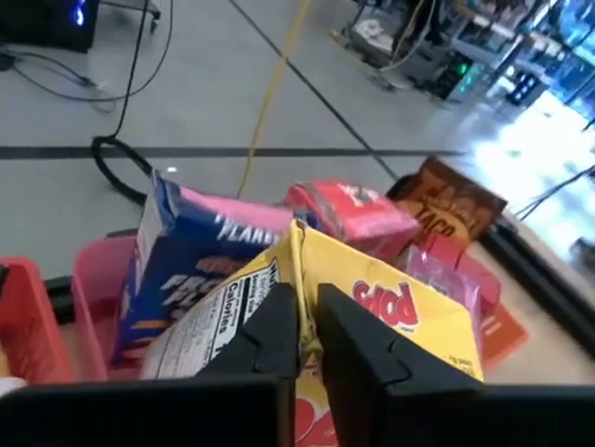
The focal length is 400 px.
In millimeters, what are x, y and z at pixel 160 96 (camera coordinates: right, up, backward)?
(-700, 647, -1998)

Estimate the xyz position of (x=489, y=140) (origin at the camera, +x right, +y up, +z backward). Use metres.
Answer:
(1.923, 0.833, -4.190)

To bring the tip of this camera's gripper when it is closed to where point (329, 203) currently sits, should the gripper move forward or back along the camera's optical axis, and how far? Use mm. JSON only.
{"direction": "forward", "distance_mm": 88}

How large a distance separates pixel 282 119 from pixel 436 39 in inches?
106.76

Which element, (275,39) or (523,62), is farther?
(523,62)

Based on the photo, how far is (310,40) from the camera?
389.9 cm

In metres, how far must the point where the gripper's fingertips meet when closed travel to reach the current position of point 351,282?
0.015

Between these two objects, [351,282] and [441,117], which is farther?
[441,117]

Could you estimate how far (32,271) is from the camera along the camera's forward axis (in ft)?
0.562

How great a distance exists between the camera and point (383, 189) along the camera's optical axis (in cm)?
243.2

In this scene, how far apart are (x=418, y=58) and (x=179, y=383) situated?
4762 millimetres

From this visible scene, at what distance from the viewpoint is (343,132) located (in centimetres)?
276.4

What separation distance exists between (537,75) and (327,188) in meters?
5.450

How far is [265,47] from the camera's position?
3.206 metres

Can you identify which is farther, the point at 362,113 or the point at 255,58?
the point at 362,113

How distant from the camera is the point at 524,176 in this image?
3.840m

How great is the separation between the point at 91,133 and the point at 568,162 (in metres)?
4.529

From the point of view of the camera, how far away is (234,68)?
8.679 ft

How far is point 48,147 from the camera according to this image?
55.14 inches

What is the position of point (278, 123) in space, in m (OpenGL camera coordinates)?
(-0.120, 0.596, -2.403)

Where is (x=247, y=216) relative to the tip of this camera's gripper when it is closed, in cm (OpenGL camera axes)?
(-2.3, 2.3, -5.4)

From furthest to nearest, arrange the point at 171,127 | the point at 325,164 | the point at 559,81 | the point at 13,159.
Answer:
1. the point at 559,81
2. the point at 325,164
3. the point at 171,127
4. the point at 13,159

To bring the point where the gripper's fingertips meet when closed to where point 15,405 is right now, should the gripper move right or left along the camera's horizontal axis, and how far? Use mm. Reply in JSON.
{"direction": "left", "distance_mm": 27}

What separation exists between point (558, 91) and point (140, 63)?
4453mm

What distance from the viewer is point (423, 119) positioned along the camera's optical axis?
3.731 m

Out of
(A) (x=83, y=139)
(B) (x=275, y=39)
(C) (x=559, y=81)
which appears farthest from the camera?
(C) (x=559, y=81)

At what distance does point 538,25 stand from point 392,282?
5.598 metres
